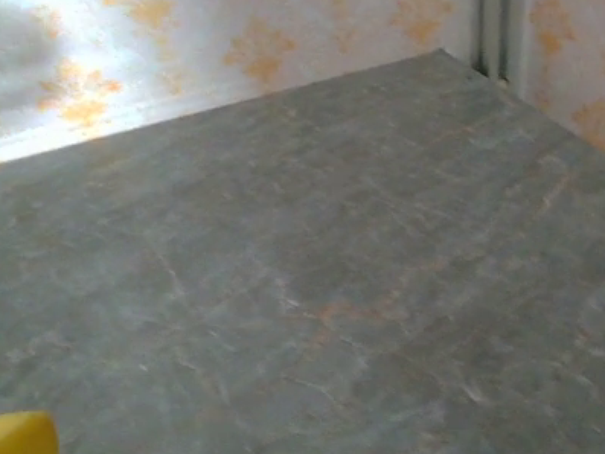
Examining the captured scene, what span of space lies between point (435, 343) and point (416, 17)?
13.30 inches

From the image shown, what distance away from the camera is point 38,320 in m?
0.320

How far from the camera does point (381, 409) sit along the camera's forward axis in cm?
24.3

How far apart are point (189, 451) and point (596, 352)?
0.573 ft

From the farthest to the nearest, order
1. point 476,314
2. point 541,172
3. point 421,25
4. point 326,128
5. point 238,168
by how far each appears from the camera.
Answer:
1. point 421,25
2. point 326,128
3. point 238,168
4. point 541,172
5. point 476,314

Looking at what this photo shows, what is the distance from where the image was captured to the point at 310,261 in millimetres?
324

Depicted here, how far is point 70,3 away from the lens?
0.431 meters

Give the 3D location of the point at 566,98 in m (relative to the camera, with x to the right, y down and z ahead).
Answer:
(0.214, -0.105, 0.464)

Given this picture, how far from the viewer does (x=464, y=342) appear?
10.34 inches

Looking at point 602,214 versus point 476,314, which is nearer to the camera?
point 476,314

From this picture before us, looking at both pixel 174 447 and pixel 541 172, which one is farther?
pixel 541 172

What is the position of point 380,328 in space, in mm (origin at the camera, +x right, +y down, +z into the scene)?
(37, 47, 278)

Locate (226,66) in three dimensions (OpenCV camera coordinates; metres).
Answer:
(-0.060, -0.129, 0.484)

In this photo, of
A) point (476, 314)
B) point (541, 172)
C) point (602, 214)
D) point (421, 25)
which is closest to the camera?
point (476, 314)

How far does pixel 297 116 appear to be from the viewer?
46.3 centimetres

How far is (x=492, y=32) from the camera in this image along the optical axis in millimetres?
501

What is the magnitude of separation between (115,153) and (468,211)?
269mm

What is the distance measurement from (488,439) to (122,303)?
195 millimetres

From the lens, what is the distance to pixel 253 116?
47.4 centimetres

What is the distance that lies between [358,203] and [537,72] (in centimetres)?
24.6

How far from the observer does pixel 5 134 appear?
0.466 metres

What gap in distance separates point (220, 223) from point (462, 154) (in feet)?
0.534

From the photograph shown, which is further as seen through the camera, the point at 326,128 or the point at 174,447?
the point at 326,128
